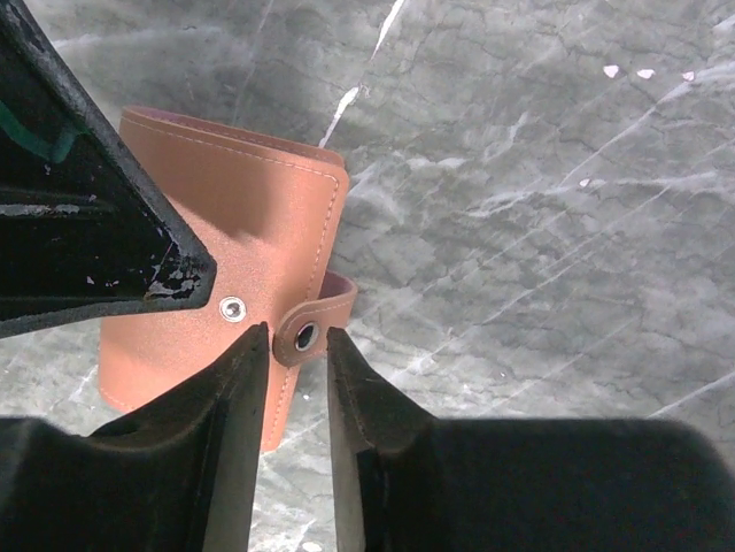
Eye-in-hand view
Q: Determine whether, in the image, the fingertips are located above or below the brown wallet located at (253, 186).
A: Below
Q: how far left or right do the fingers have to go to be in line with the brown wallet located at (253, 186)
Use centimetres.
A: 1.2 centimetres to the left
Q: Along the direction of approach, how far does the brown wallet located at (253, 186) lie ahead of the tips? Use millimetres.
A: About 32 millimetres
